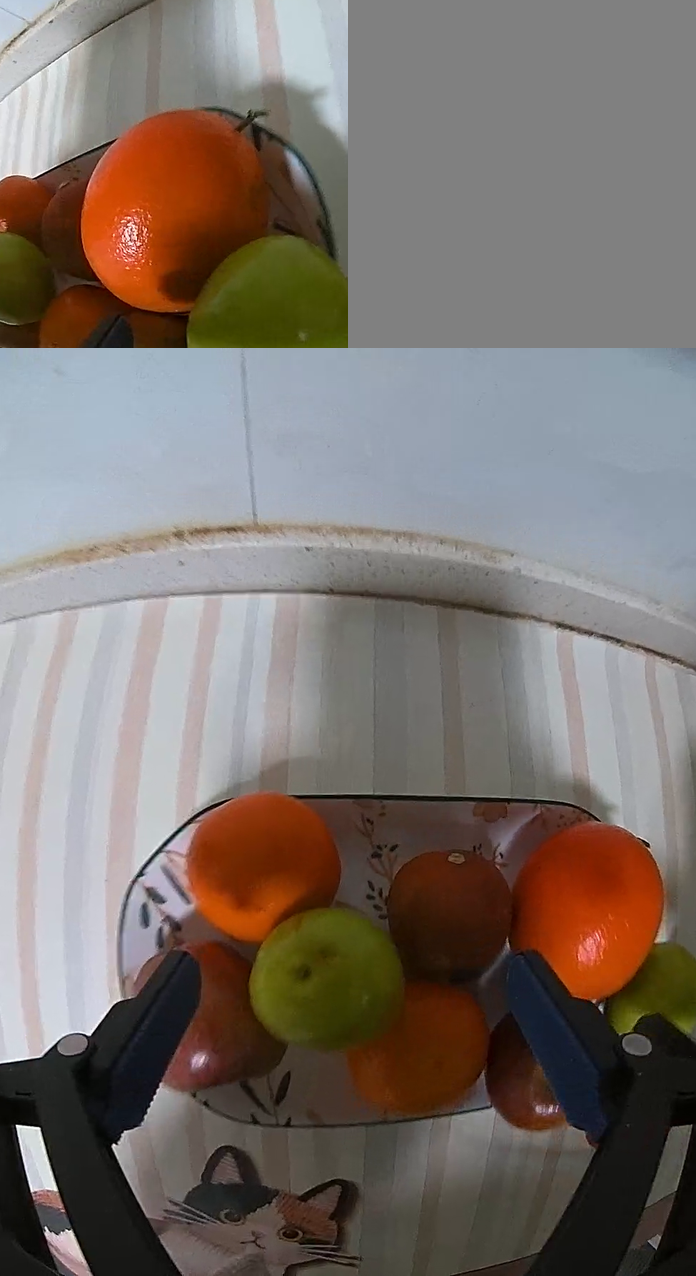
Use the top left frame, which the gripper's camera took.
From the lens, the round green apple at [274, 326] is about 0.098 m away.
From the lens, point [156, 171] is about 0.136 m away.
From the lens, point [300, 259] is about 0.108 m away.
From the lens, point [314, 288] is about 0.100 m away.
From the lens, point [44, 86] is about 0.357 m away.
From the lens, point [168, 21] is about 0.271 m away.
